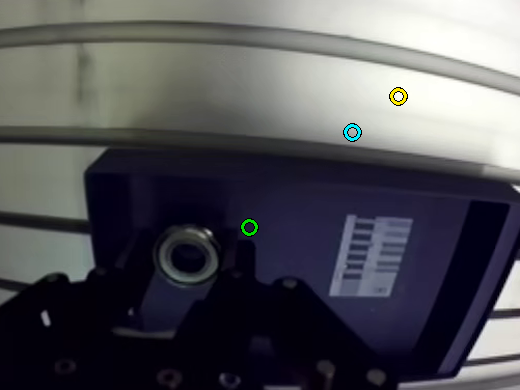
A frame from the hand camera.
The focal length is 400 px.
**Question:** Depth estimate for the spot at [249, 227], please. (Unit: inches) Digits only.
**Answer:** 7.5

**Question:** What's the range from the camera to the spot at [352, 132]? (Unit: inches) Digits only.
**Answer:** 7.0

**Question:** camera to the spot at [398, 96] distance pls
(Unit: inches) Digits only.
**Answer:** 6.8

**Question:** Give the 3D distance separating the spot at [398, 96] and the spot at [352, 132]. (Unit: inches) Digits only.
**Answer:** 1.1

